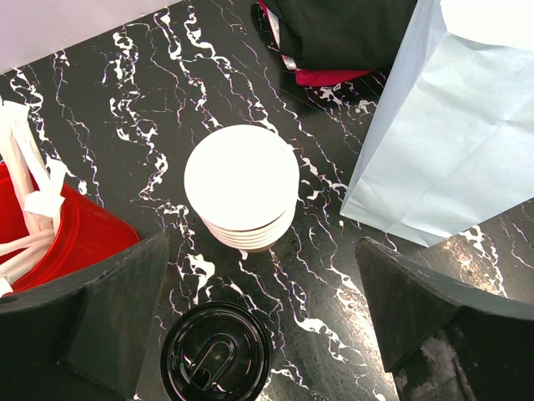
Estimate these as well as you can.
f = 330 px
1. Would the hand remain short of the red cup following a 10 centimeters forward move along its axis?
no
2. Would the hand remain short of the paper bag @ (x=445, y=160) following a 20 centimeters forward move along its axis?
no
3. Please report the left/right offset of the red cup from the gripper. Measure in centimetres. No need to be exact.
15 centimeters left
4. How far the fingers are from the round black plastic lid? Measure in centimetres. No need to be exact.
18 centimeters
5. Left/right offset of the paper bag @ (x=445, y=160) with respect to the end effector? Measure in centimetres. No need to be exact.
13 centimeters right
